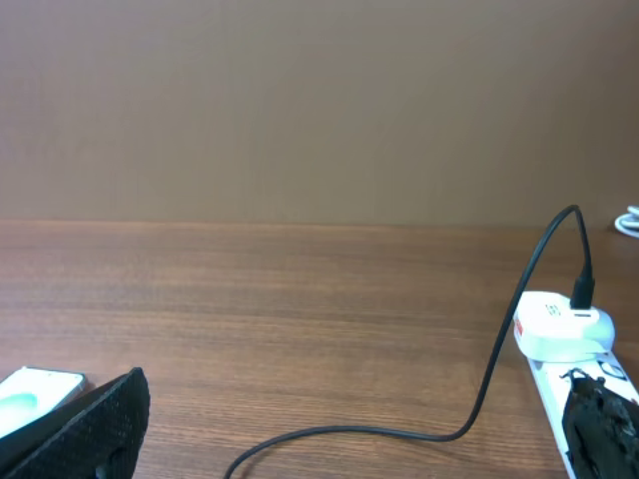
Operator: To grab the phone at (35,390), do I steer left or right?
Robot: Left.
Operator: What is the forward (approach-axis) distance from the jaw tips to the phone at (35,390)? (in cm)
Robot: 18.5 centimetres.
